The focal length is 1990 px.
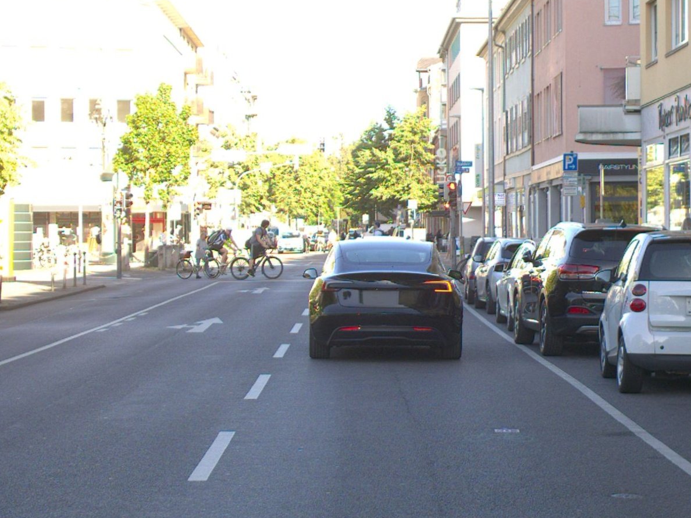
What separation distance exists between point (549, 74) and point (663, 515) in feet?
226

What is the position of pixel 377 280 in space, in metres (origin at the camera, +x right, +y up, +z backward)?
(0.37, -0.25, -23.02)

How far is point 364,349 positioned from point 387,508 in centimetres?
1460

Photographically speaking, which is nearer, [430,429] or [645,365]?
[430,429]

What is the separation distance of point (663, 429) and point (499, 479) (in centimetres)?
360

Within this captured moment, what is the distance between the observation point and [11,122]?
6018 centimetres

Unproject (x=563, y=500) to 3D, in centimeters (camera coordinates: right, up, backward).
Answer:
(127, -140, -1157)

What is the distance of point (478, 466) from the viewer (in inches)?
517

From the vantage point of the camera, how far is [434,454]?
13668 millimetres

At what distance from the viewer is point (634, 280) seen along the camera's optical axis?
20360 mm

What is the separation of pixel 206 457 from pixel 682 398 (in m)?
6.48

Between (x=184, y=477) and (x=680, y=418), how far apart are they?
5.59 meters

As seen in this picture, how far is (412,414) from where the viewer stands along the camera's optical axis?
1677 cm

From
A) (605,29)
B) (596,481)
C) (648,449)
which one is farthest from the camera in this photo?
(605,29)

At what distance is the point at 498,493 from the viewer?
11.8 metres

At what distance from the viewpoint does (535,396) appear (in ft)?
61.0

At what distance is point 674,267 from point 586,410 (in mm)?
2463

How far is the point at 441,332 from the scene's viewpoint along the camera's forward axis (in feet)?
74.9

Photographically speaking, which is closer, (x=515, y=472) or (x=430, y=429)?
(x=515, y=472)

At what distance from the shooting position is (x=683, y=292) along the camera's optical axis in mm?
18730

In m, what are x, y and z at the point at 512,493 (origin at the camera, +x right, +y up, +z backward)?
(0.99, -1.38, -11.78)

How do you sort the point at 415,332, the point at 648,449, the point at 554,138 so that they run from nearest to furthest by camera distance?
the point at 648,449
the point at 415,332
the point at 554,138

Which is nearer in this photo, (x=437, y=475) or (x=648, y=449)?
(x=437, y=475)
